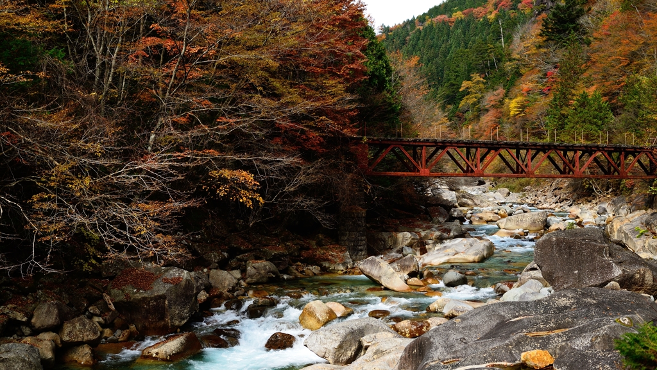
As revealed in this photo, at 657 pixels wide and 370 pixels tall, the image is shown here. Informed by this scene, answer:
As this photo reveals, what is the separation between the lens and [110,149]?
12.0 metres

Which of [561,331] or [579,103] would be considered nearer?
[561,331]

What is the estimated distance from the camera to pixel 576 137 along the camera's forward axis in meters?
33.0

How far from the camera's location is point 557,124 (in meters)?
36.7

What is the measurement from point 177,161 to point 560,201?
31.8 meters

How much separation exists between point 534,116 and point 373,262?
1414 inches

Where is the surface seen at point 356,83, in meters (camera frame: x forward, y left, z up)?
(22.83, -1.39, 5.05)

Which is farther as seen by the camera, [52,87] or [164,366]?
[52,87]

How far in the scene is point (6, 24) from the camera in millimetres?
10977

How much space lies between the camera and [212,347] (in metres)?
9.64

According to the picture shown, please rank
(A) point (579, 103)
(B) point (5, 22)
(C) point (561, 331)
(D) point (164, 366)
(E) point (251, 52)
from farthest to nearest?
(A) point (579, 103)
(E) point (251, 52)
(B) point (5, 22)
(D) point (164, 366)
(C) point (561, 331)

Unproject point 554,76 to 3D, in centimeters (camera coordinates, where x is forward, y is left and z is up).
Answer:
(4369, -2149, 1027)

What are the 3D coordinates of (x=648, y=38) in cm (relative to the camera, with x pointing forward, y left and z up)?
(3241, -2258, 1033)

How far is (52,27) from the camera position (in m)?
13.9

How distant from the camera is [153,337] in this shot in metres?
9.99

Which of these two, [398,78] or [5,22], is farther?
[398,78]

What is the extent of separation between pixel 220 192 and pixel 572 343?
12.0 metres

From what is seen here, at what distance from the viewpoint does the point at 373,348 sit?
24.3ft

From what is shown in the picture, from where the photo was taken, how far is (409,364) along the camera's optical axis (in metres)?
5.72

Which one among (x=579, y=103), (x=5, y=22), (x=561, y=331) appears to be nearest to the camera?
(x=561, y=331)

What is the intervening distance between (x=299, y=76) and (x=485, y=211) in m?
18.8

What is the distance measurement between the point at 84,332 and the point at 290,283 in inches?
261

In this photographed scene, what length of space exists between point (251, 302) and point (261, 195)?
592 centimetres
